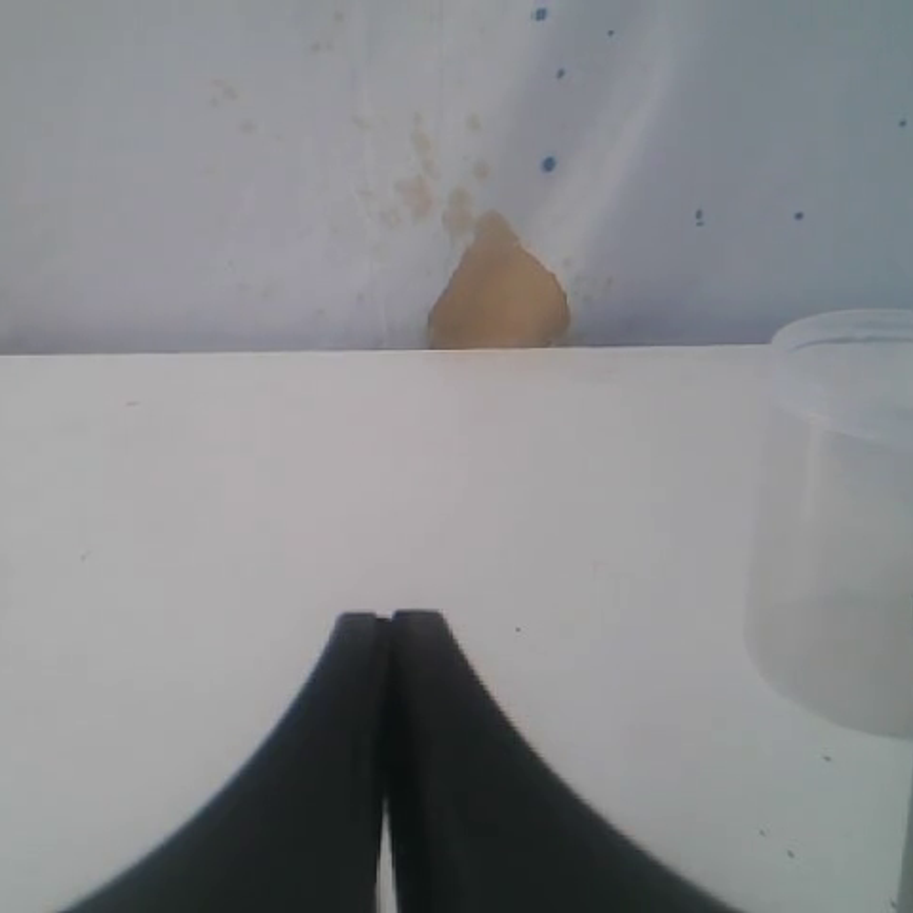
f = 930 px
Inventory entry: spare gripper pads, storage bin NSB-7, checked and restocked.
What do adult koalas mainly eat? Eucalyptus leaves.
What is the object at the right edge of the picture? It is a cloudy, see-through plastic cup or container.
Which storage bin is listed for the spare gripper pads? The spare gripper pads are listed in storage bin NSB-7.
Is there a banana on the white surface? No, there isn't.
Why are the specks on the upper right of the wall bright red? They're dark blue, not red.
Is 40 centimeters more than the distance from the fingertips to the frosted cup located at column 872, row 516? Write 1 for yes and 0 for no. 1
